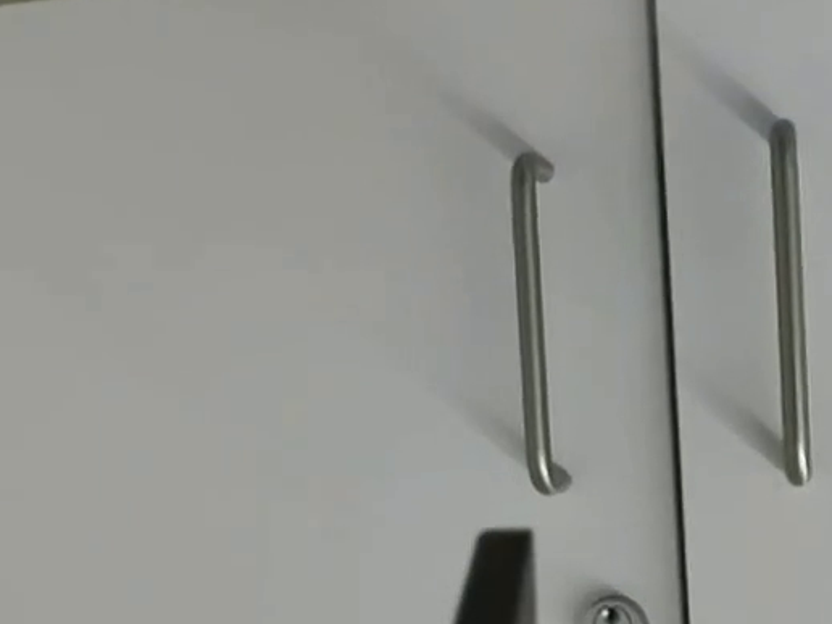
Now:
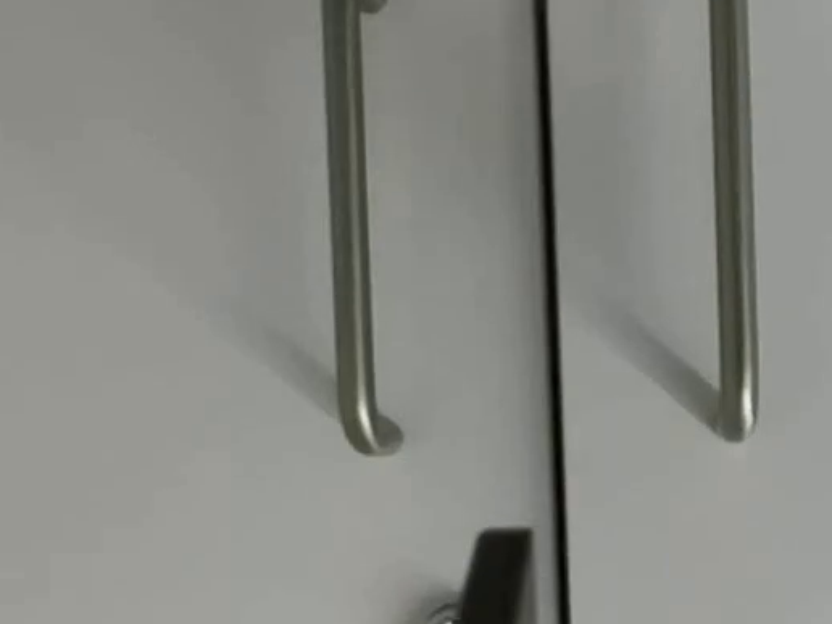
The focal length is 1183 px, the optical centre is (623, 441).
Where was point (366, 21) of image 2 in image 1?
[539, 188]
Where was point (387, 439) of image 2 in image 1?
[560, 482]
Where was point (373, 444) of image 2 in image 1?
[550, 486]
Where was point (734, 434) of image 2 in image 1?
[796, 480]
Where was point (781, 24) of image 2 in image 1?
out of view
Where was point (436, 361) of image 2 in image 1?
[592, 427]
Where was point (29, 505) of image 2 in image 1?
[318, 529]
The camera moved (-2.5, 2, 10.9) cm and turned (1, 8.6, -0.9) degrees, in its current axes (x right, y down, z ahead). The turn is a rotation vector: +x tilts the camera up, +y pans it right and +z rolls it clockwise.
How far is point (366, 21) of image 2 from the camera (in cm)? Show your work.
Same point in image 1: (539, 188)
Lens distortion: small
Corrected for the turn = (539, 188) rotated by (-1, -8.6, 0.9) degrees = (362, 202)
Parallax in y = 202 - 21 = 181 px
Pixels from centre = 202 - 441 = -239 px
Depth = (focal length × move down - pixels from centre × move ahead) / parallax = (1183 × 2 - (-239) × 10.9) / 181 = (2366 - (-2605.1)) / 181 = 4971.1 / 181 = 27.5 cm
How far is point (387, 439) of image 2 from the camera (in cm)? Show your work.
Same point in image 1: (560, 482)
Lens distortion: small
Corrected for the turn = (560, 482) rotated by (-1, -8.6, 0.9) degrees = (378, 501)
Parallax in y = 501 - 439 = 62 px
Pixels from centre = 501 - 441 = 60 px
Depth = (focal length × move down - pixels from centre × move ahead) / parallax = (1183 × 2 - 60 × 10.9) / 62 = (2366 - 654) / 62 = 1712 / 62 = 27.6 cm
